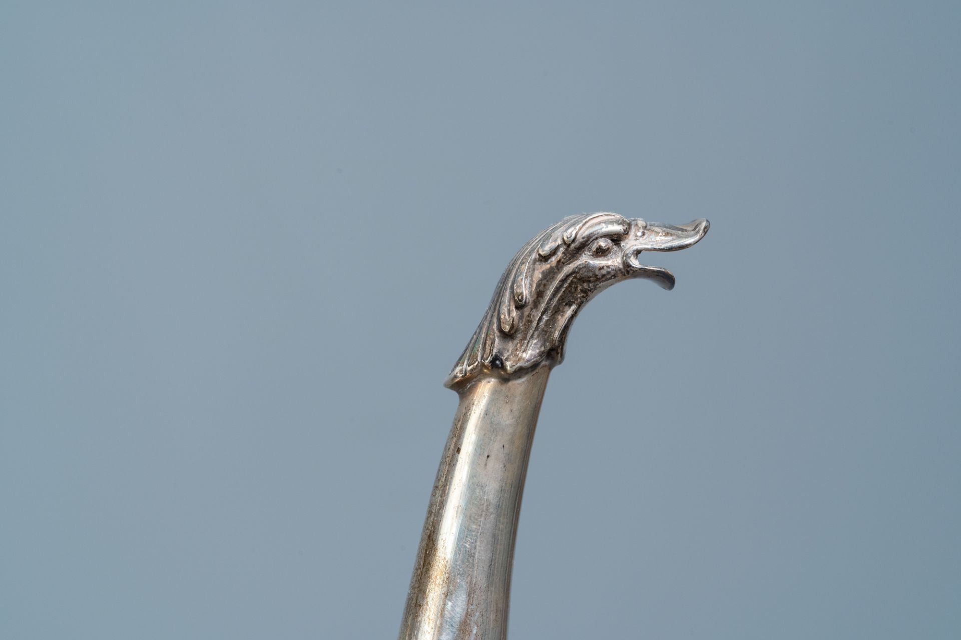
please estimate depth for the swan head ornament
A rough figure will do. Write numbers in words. Twenty-three centimetres
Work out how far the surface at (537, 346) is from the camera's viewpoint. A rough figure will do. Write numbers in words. Twenty-three centimetres
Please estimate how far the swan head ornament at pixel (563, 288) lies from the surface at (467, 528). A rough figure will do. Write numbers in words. Three centimetres
